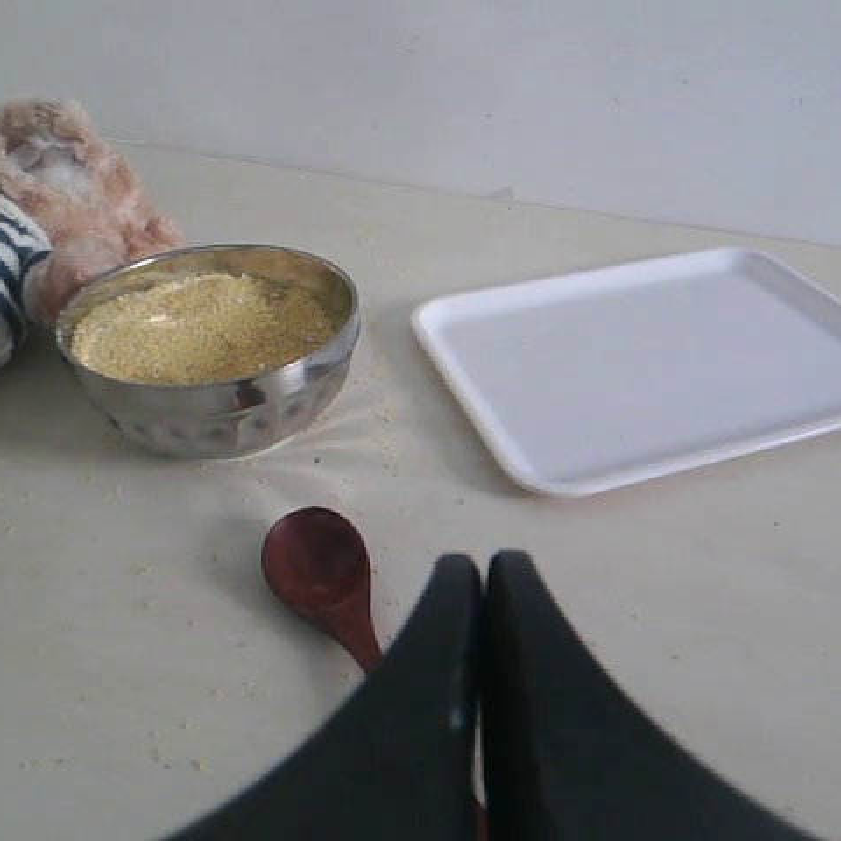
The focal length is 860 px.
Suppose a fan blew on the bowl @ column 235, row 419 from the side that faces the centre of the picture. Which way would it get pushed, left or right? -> left
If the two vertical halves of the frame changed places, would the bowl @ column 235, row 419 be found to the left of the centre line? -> no
